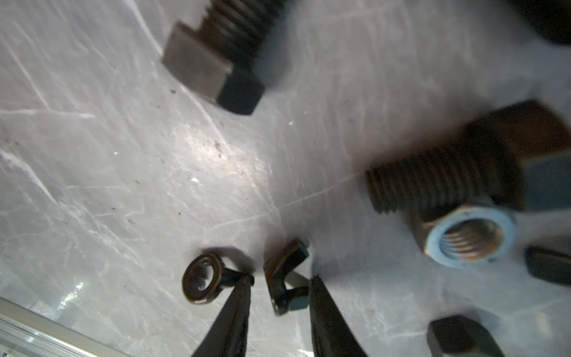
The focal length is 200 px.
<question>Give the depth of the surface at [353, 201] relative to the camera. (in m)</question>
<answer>0.077 meters.</answer>
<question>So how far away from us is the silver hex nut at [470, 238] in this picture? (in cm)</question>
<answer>6.6 centimeters.</answer>
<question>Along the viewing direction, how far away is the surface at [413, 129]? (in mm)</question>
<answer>63 millimeters.</answer>
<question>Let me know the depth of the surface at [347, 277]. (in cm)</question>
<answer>9.5 centimeters.</answer>
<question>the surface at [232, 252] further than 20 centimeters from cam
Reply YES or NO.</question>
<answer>NO.</answer>
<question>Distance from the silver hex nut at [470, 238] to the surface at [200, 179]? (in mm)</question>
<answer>99 millimeters.</answer>
